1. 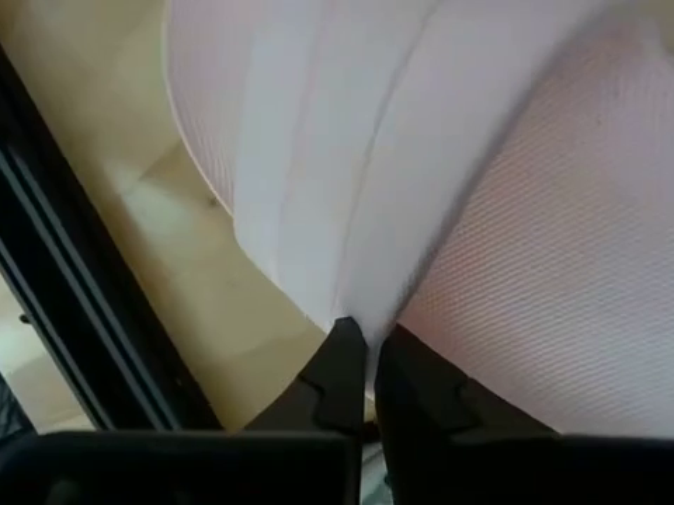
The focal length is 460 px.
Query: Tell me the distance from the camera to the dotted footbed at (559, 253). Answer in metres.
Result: 0.126 metres.
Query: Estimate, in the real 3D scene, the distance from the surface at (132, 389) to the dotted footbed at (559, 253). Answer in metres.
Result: 0.202 metres.
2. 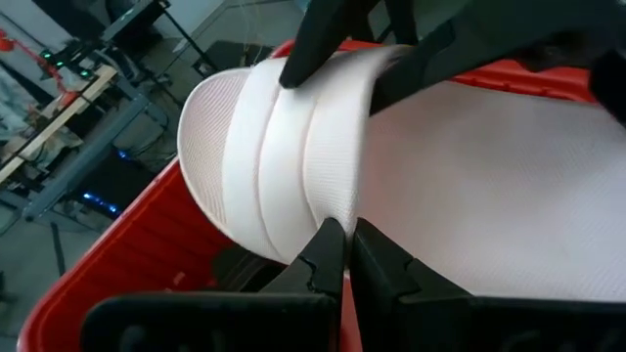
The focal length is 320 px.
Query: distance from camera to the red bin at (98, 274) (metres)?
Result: 0.437 metres.
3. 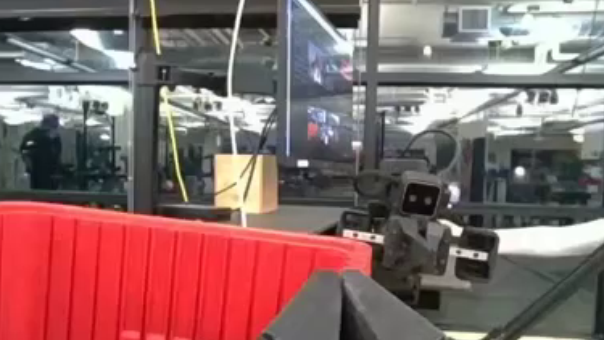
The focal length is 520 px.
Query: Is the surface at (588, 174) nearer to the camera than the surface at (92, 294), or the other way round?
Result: The surface at (92, 294).
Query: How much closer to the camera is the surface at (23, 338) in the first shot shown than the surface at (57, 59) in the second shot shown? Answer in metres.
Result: 2.336 metres.
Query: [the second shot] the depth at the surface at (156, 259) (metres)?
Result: 0.488 metres.
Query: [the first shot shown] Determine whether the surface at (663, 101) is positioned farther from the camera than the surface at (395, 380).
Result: Yep.
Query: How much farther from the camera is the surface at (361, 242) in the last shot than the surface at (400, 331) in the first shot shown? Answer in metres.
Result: 0.481 metres.
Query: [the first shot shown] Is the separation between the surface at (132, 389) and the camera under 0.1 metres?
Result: Nope.
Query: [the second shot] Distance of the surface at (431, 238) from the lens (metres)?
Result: 0.137 metres.
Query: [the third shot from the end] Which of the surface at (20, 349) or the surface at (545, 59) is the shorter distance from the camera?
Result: The surface at (545, 59).
